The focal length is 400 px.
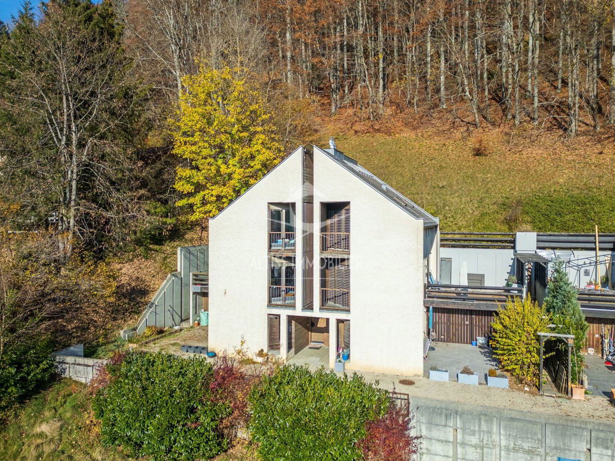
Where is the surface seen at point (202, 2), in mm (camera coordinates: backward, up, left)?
(-34847, 19714, 9064)

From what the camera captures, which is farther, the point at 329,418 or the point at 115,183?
the point at 115,183

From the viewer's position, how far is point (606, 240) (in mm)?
22630

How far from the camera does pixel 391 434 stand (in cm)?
1042

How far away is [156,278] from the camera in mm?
23331

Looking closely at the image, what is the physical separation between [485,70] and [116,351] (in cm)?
3466

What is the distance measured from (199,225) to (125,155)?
24.8ft

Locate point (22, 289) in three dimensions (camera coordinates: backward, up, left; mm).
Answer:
(-15837, -2322, 11213)

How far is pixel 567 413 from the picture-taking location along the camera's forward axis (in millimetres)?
11496

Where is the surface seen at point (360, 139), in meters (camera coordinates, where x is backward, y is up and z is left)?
(-38.57, 8.64, -5.04)

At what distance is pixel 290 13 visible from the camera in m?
42.4

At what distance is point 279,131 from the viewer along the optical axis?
2999cm

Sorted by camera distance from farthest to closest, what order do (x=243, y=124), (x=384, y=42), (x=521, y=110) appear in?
(x=384, y=42) → (x=521, y=110) → (x=243, y=124)

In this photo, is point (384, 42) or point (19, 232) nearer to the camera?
point (19, 232)

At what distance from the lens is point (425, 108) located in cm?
3939

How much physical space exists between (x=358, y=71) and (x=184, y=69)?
18.5m

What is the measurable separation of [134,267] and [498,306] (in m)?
19.2

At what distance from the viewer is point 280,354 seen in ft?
53.5

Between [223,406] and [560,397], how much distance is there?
10465 mm

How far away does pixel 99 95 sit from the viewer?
21129 mm

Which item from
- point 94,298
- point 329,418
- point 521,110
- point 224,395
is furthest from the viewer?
point 521,110

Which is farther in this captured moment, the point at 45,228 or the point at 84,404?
the point at 45,228

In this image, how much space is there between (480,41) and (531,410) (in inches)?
1312
